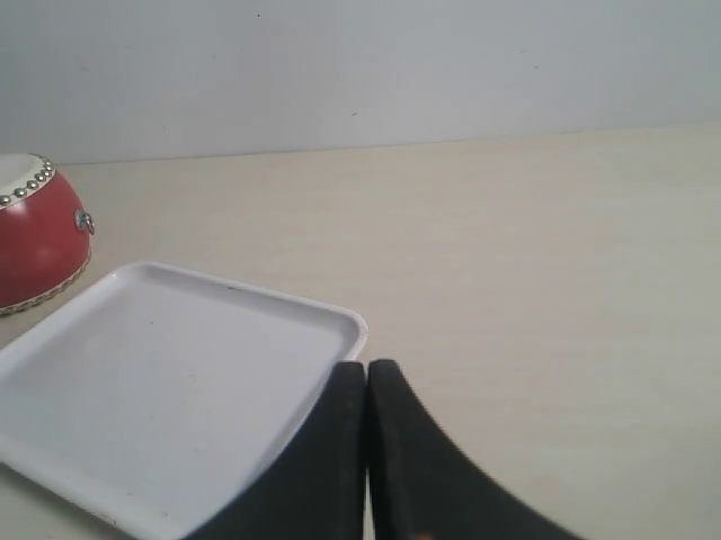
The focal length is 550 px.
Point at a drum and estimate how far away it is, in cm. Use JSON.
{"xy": [46, 227], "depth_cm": 46.4}
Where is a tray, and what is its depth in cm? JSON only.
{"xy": [151, 398], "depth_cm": 37.3}
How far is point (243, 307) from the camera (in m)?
0.448
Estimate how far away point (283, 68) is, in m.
0.648
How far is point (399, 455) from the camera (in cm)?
8.0
